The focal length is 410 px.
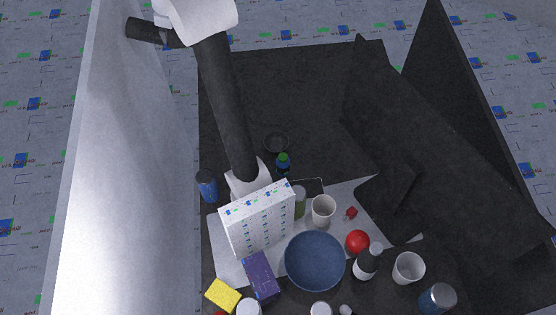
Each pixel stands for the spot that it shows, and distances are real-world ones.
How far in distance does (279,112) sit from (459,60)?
61.5 centimetres

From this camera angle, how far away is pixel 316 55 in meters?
1.594

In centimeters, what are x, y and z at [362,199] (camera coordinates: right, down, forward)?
(26.0, 12.9, 127.6)

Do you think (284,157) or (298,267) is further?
(284,157)

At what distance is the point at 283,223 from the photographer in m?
1.129

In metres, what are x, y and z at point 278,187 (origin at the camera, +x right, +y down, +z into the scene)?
(0.002, 0.073, 1.008)

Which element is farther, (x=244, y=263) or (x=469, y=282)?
(x=469, y=282)

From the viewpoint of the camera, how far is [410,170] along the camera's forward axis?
3.375 ft

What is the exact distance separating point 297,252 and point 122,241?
0.472 metres

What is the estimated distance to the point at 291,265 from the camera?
1.166m

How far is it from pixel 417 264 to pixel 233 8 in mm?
817

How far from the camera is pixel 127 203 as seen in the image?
3.510 ft

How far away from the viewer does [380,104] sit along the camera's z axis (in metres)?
1.057

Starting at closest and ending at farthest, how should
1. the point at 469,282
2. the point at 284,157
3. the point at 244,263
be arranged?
the point at 244,263
the point at 284,157
the point at 469,282

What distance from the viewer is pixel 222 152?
1381mm

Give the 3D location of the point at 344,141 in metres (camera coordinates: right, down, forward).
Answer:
(0.226, -0.055, 1.397)

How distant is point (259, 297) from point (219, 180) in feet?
1.338

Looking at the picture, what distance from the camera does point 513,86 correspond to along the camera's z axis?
244.3 centimetres

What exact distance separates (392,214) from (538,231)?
484 millimetres

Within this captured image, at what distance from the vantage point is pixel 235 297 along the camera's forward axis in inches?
43.84

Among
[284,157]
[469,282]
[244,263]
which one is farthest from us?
[469,282]

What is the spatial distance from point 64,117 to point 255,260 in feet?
5.793
